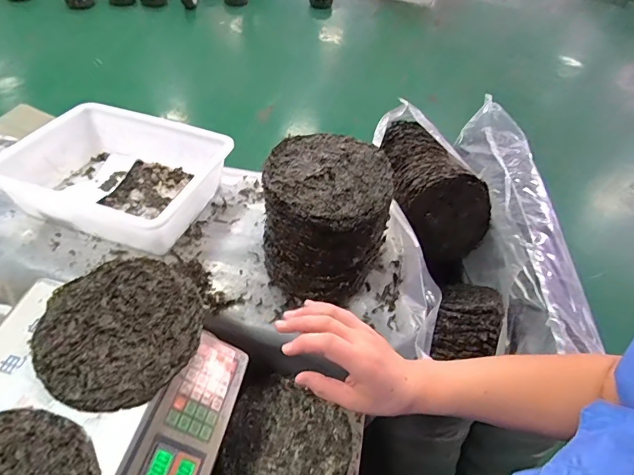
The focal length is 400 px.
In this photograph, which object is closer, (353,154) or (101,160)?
(353,154)

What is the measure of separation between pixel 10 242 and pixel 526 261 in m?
0.972

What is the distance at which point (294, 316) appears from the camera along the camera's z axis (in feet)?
1.405

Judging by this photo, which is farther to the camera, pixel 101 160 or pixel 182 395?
pixel 101 160

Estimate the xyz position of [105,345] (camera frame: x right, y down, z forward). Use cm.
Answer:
(-26.3, 13.3, 51.8)

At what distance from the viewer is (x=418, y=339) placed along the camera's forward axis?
2.215 ft

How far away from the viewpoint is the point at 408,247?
2.544 feet

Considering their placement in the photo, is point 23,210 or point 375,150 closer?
point 375,150

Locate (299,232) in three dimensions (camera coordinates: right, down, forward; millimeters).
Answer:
(-25, -8, 601)

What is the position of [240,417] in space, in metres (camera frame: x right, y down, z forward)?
(-0.122, 0.285, 0.667)

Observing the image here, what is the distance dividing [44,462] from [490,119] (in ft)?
3.858

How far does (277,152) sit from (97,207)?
0.318 metres

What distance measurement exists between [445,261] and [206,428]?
584 millimetres

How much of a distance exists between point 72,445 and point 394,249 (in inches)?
22.55

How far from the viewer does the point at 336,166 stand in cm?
63.8

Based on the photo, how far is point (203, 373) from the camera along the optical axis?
0.565 metres

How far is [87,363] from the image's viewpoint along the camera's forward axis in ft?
1.652

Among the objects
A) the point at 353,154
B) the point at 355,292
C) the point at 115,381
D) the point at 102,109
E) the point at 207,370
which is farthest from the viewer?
the point at 102,109

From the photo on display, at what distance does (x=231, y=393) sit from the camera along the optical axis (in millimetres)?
587

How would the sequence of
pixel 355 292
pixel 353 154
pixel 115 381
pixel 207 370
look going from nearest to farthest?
pixel 115 381
pixel 207 370
pixel 353 154
pixel 355 292

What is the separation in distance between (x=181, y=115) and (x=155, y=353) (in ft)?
7.600

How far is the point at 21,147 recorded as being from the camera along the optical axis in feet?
2.531

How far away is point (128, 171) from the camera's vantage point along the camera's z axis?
87.3cm
